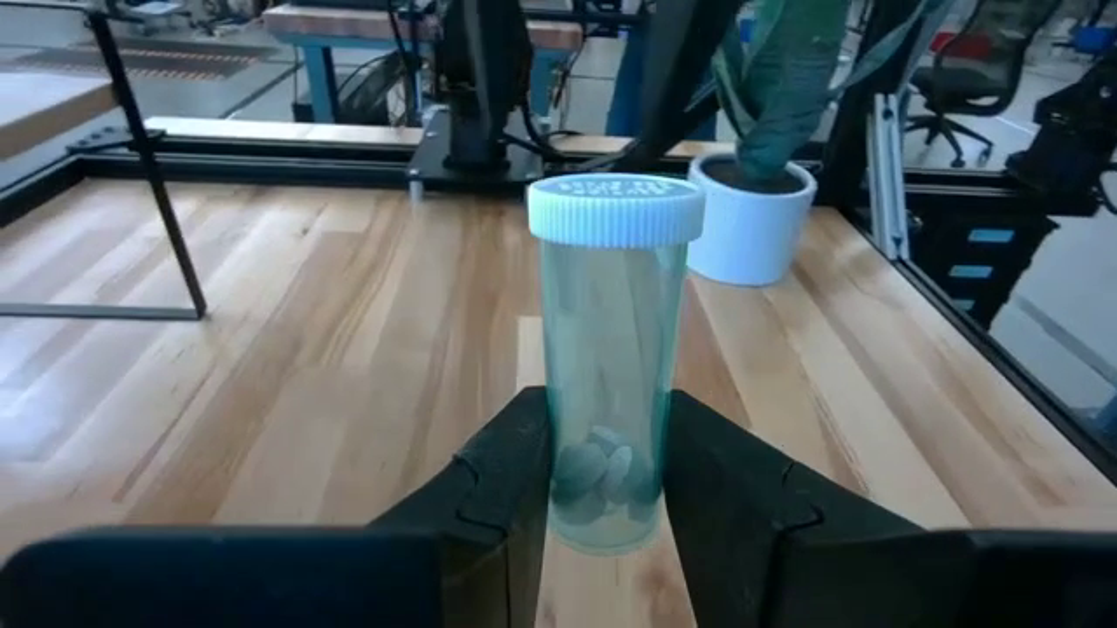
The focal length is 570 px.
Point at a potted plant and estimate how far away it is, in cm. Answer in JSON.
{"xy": [777, 93], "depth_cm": 36.9}
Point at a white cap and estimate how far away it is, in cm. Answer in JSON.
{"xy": [599, 210], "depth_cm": 7.6}
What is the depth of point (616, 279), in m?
0.081
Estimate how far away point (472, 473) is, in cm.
7.0
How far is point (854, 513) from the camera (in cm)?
6.2
